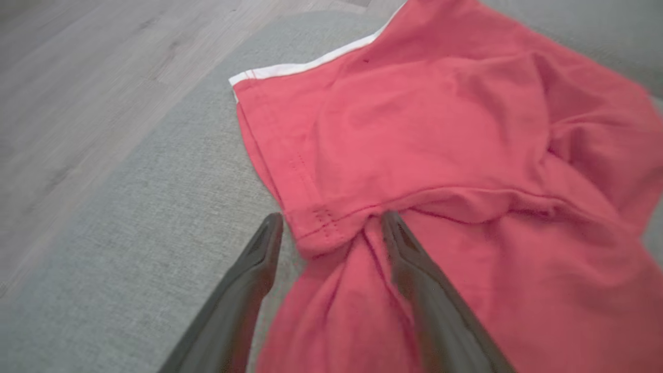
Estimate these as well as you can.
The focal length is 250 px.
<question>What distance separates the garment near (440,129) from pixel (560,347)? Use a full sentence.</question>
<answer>The distance separating the garment near (440,129) and pixel (560,347) is roughly 9.2 cm.</answer>
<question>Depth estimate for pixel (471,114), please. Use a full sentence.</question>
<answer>From the viewpoint of this photo, pixel (471,114) is 11.8 cm away.</answer>
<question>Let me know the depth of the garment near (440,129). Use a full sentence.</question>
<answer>The z-distance from the camera to the garment near (440,129) is 11.8 cm.</answer>
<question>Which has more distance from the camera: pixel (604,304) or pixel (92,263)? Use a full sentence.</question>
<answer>For pixel (92,263) versus pixel (604,304), the deeper object is pixel (92,263).</answer>
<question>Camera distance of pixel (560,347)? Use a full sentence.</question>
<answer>The distance from the camera to pixel (560,347) is 7.5 cm.</answer>
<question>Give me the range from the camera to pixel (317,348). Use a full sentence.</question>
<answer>Along the camera's viewing axis, pixel (317,348) is 8.7 cm out.</answer>
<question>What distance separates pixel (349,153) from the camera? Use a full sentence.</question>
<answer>In this image, the depth of pixel (349,153) is roughly 12.0 cm.</answer>
